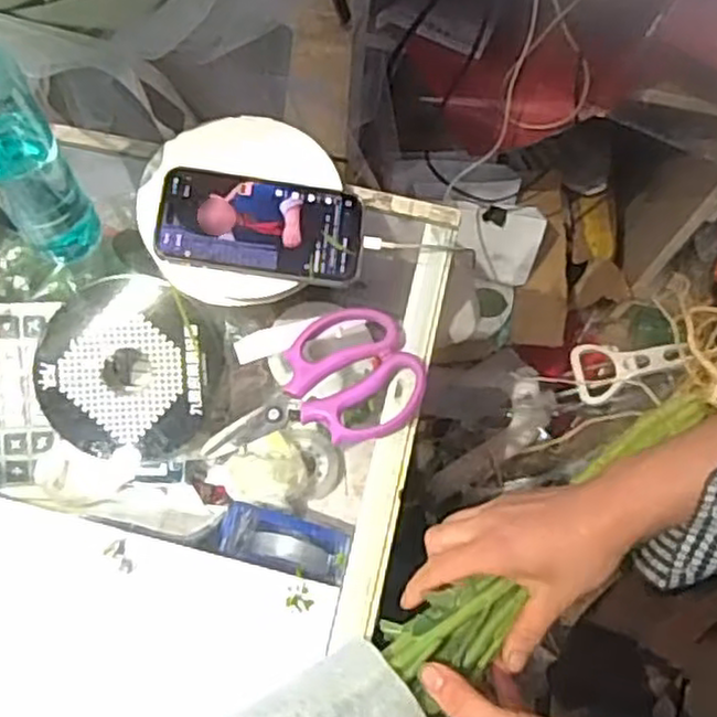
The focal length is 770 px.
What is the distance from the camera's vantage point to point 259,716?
40.3cm

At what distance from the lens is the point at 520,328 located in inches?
44.97

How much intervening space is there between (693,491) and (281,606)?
9.92 inches

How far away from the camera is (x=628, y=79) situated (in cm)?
86.4

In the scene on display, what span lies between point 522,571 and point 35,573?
0.30m

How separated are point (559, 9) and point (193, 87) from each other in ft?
1.28

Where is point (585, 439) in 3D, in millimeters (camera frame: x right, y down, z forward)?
(348, 124, 1232)

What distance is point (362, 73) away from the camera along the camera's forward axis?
0.96m

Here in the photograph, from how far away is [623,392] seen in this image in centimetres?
117.0

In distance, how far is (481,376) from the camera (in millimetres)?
1238

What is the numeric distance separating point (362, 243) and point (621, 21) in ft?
1.45

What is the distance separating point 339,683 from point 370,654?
0.02 m

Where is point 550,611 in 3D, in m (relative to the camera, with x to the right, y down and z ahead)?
(0.112, 0.150, 0.473)

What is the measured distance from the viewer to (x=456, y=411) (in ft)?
3.99

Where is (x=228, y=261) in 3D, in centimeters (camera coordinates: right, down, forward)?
(-9.4, -6.9, 53.7)

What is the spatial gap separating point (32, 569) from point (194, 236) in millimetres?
245

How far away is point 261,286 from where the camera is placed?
54.8cm

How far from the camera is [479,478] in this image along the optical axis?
1221mm
